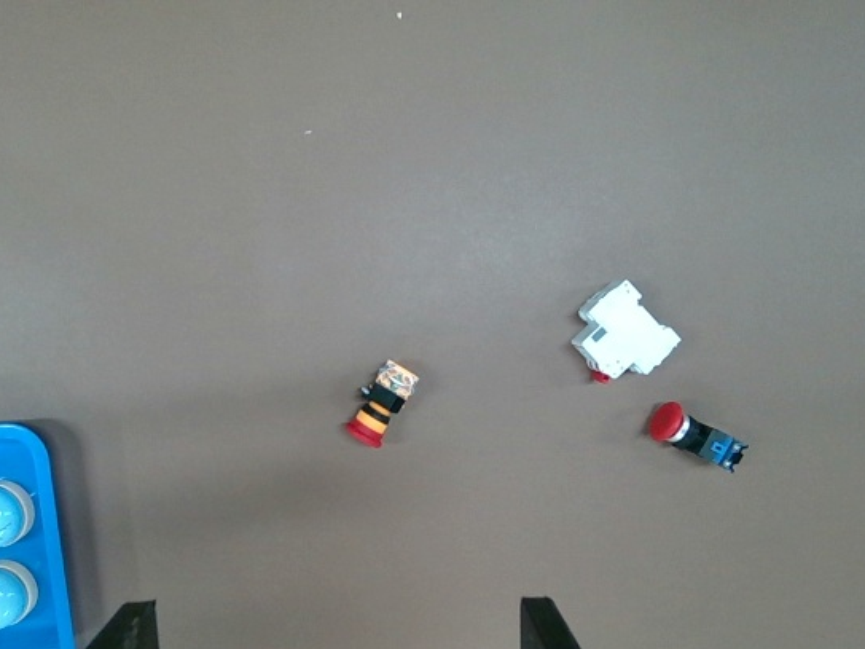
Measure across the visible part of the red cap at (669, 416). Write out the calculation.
Actual size ~ 3.6 cm
Opposite edges: (651, 435), (681, 406)
Apparent size = sqrt((681 - 651)**2 + (435 - 406)**2) = 42 px
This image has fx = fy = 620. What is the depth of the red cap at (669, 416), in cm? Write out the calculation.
Distance from the camera = focal length * actual size / apparent size = 620 * 3.6 / 42 = 53.1 cm
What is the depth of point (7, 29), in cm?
54.8
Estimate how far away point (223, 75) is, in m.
0.549
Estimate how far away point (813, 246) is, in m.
0.555
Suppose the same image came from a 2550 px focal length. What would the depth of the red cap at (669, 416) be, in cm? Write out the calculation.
Distance from the camera = focal length * actual size / apparent size = 2550 * 3.6 / 42 = 218.6 cm
